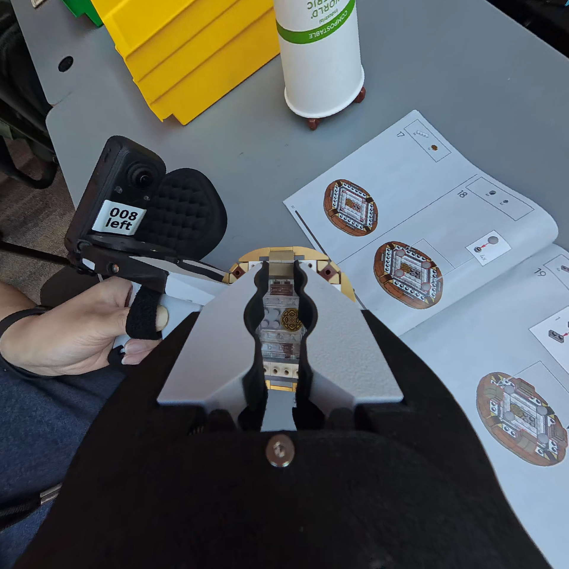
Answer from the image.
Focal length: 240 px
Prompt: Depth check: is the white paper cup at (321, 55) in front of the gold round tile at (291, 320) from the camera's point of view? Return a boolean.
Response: false

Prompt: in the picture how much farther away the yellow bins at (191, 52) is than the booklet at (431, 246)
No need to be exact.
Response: 4 centimetres

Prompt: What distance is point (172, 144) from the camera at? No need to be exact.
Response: 34 centimetres

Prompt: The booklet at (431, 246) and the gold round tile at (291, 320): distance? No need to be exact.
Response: 16 centimetres

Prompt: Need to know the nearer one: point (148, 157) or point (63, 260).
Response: point (148, 157)

